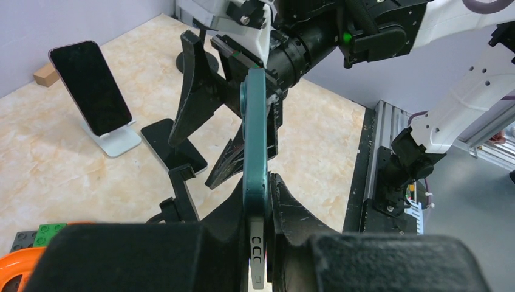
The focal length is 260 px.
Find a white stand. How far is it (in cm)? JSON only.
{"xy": [118, 141], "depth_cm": 49.7}
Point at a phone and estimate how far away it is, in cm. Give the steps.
Pixel: (78, 60)
Endpoints: (71, 95), (112, 75)
Span in pixels = √((112 − 71)² + (95 − 75)²) = 46 px
Actual span ≈ 7.0 cm
Depth = focal length × actual span ÷ span in pixels = 260 × 7.0 ÷ 46 = 39.6 cm
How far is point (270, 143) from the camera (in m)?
0.268
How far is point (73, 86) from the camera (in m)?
0.406
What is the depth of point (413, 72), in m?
0.737
